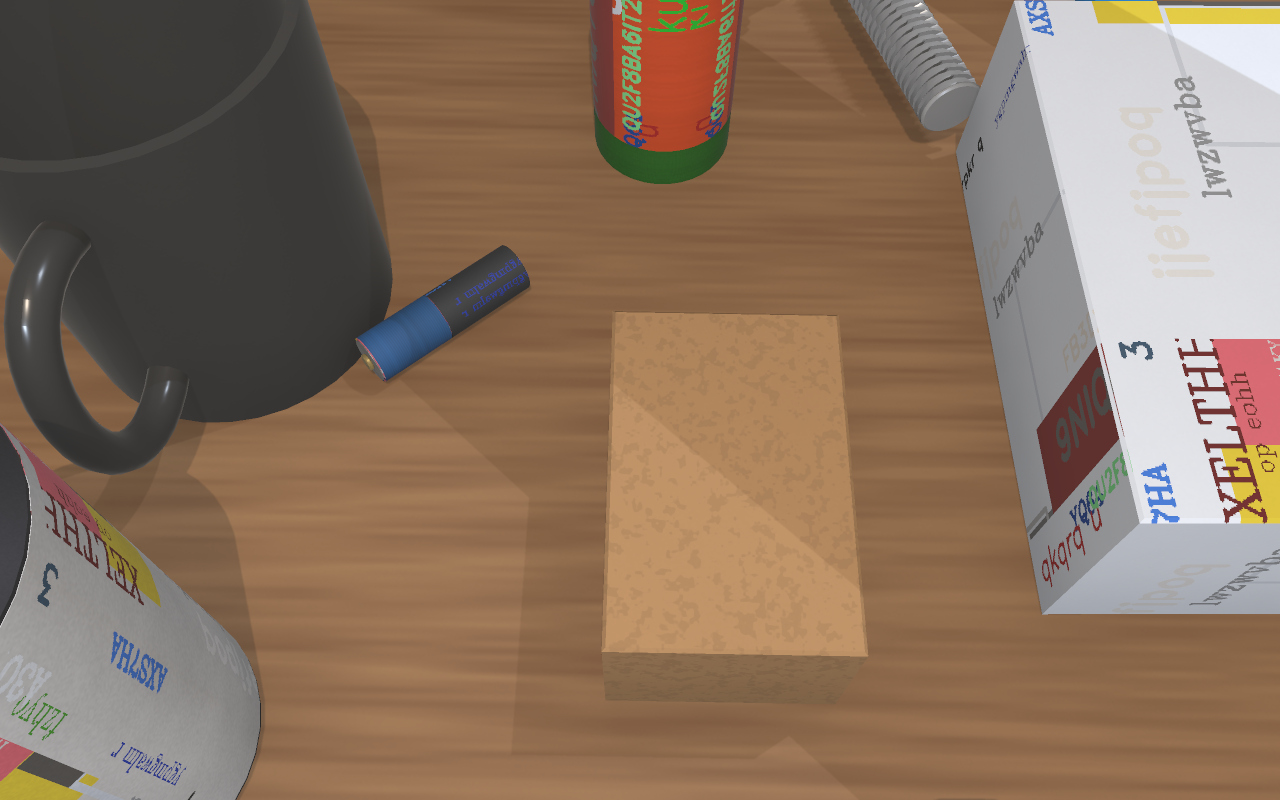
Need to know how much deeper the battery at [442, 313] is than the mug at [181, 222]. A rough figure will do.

7 cm

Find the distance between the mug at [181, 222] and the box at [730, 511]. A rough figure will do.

13 cm

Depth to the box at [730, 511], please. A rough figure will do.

24 cm

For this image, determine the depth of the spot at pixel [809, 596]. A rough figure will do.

23 cm

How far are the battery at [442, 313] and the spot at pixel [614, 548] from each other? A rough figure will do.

10 cm

